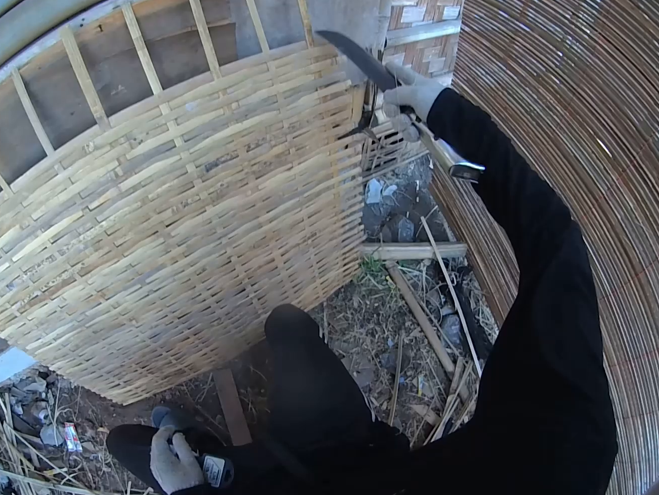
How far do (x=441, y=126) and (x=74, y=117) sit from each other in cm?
56.5

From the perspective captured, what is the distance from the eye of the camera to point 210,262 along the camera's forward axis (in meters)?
0.639

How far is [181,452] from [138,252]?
383 millimetres

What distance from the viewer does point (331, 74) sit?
56.8 cm

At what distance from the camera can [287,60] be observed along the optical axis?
19.36 inches

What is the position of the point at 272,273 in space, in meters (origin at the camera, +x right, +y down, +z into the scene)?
(-0.150, 0.069, 0.799)

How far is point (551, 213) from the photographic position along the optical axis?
0.938ft

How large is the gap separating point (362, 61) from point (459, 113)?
0.683 ft

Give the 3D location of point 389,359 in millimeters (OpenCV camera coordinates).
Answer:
(214, 386, 1012)

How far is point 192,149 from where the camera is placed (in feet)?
1.563

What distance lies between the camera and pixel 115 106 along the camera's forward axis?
0.399 metres

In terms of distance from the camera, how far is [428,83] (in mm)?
361

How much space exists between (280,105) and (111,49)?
0.328 metres

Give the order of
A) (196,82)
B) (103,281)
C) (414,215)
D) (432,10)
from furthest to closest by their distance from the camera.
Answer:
(414,215) > (432,10) > (103,281) > (196,82)

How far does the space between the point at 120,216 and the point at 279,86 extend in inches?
14.81

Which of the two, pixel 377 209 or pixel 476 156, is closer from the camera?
pixel 476 156

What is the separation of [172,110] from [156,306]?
442 mm

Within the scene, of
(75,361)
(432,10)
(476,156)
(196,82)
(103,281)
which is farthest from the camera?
(432,10)

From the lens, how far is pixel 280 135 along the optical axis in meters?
0.571

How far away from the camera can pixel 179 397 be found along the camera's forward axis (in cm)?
84.2

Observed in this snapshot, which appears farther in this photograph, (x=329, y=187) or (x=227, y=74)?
(x=329, y=187)

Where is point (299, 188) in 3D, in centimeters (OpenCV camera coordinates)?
(-6.6, -13.2, 68.5)

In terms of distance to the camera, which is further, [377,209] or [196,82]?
[377,209]
